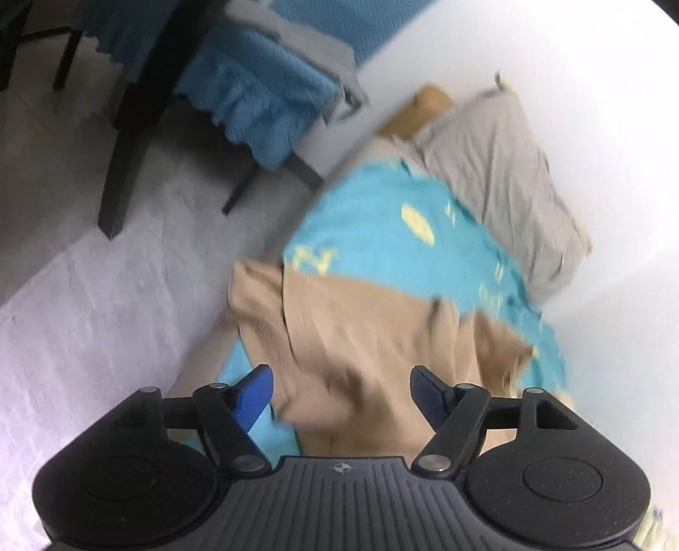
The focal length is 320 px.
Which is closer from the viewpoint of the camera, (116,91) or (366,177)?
(366,177)

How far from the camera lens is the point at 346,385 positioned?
0.194 metres

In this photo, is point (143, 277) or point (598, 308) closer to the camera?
point (143, 277)

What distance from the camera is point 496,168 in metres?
0.695

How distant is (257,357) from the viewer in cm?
19.3

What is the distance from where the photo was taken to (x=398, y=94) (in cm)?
82.3

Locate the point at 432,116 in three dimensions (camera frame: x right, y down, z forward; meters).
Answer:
(0.238, -0.476, 0.720)

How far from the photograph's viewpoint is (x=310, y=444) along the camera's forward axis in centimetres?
17.2

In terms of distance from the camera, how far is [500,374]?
0.299 meters

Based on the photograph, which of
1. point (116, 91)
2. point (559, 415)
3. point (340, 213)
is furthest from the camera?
point (116, 91)

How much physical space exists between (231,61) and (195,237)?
413 mm

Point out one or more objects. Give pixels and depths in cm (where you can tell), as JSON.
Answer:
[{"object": "turquoise blanket", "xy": [374, 229], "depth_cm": 35.8}, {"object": "white wall", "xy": [594, 85]}, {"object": "tan t-shirt", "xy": [357, 339]}]

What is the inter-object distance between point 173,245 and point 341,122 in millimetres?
648

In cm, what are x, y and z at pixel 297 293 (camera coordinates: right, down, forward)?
(-3.1, -0.2, 21.6)

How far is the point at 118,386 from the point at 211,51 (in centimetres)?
66.2

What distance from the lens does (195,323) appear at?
0.588 meters

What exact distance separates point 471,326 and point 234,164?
34.09 inches

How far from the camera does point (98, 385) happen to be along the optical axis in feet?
1.293
